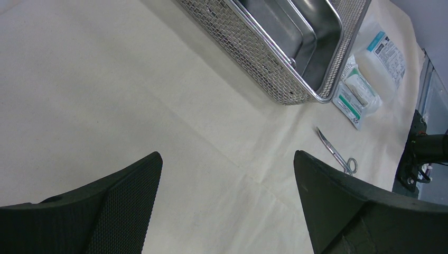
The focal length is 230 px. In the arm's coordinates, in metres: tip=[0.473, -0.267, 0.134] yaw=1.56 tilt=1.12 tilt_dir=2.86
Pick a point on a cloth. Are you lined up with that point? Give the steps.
Cloth: pixel (125, 87)
Spot straight below the gripper: (178, 160)
Gap right in the image: about -0.058 m
Gap up in the image: about 0.069 m
Image right, in the arm's axes = (cos(yaw), sin(yaw)) = (cos(1.56), sin(1.56)) = (0.011, 1.000)
Image up, in the arm's axes = (-sin(yaw), cos(yaw)) = (-1.000, 0.011)
Move = gap right * image right + gap up * image up = -0.058 * (0.011, 1.000) + 0.069 * (-1.000, 0.011) = (-0.070, -0.057) m
Goal = tip + move = (0.473, -0.267) + (-0.070, -0.057) = (0.403, -0.324) m
Distance to move = sqrt((-0.070)^2 + (-0.057)^2) = 0.090 m
Lined up (within 0.02 m)? 0.090 >= 0.02, so no
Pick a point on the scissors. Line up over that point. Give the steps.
Scissors: pixel (346, 165)
Spot straight below the gripper: (178, 160)
Gap right in the image: about 0.306 m
Gap up in the image: about -0.002 m
Image right, in the arm's axes = (cos(yaw), sin(yaw)) = (cos(1.56), sin(1.56)) = (0.011, 1.000)
Image up, in the arm's axes = (-sin(yaw), cos(yaw)) = (-1.000, 0.011)
Move = gap right * image right + gap up * image up = 0.306 * (0.011, 1.000) + (-0.002) * (-1.000, 0.011) = (0.005, 0.306) m
Goal = tip + move = (0.473, -0.267) + (0.005, 0.306) = (0.478, 0.039) m
Distance to move = sqrt(0.005^2 + 0.306^2) = 0.306 m
Lined up to begin with (within 0.02 m)? 0.306 >= 0.02, so no
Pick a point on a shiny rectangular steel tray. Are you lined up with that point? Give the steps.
Shiny rectangular steel tray: pixel (287, 38)
Spot straight below the gripper: (178, 160)
Gap right in the image: about 0.159 m
Gap up in the image: about 0.187 m
Image right, in the arm's axes = (cos(yaw), sin(yaw)) = (cos(1.56), sin(1.56)) = (0.011, 1.000)
Image up, in the arm's axes = (-sin(yaw), cos(yaw)) = (-1.000, 0.011)
Move = gap right * image right + gap up * image up = 0.159 * (0.011, 1.000) + 0.187 * (-1.000, 0.011) = (-0.185, 0.161) m
Goal = tip + move = (0.473, -0.267) + (-0.185, 0.161) = (0.288, -0.106) m
Distance to move = sqrt((-0.185)^2 + 0.161^2) = 0.245 m
Lined up (within 0.02 m)? 0.245 >= 0.02, so no
